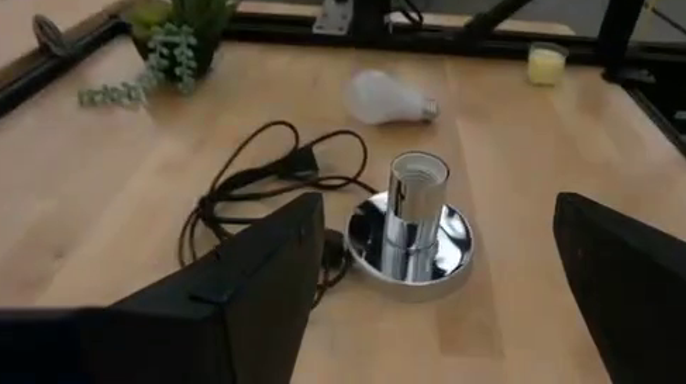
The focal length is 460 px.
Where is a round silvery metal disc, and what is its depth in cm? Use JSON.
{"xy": [421, 273], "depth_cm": 31.5}
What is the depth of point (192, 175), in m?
0.409
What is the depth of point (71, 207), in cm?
36.5
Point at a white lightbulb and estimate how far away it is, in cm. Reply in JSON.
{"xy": [382, 100], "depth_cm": 48.4}
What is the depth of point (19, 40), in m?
0.597
